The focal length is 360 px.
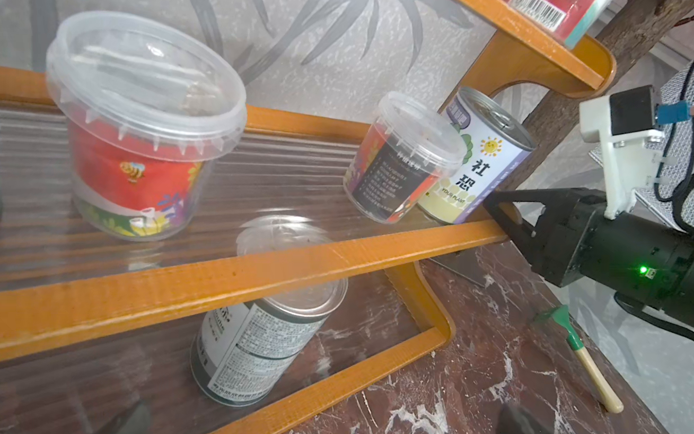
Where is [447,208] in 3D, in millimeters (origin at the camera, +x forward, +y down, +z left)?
(307, -6, -82)

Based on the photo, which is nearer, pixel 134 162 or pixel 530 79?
pixel 134 162

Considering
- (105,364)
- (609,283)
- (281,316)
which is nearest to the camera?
(281,316)

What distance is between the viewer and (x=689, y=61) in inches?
24.51

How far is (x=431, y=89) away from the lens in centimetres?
79.6

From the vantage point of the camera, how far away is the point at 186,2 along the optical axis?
1.419 ft

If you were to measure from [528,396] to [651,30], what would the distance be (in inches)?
16.84

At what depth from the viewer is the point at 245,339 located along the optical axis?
0.732ft

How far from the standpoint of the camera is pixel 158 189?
143 millimetres

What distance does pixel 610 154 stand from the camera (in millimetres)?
298

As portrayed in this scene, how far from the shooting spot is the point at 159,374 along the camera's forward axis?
0.849 feet

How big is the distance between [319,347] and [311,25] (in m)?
0.438

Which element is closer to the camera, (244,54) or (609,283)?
(609,283)

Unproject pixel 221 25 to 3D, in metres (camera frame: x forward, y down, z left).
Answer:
(0.472, -0.241, 0.170)

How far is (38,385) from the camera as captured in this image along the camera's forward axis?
0.707 ft

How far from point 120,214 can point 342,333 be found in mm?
276

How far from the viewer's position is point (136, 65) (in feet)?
0.427

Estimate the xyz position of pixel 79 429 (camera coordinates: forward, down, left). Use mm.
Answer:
(213, 128, 173)

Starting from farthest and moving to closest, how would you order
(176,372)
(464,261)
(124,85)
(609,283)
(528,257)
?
1. (464,261)
2. (528,257)
3. (609,283)
4. (176,372)
5. (124,85)

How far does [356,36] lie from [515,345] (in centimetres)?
51.3

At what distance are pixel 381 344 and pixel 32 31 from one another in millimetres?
504

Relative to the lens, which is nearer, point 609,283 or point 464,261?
point 609,283

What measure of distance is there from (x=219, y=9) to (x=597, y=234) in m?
0.479
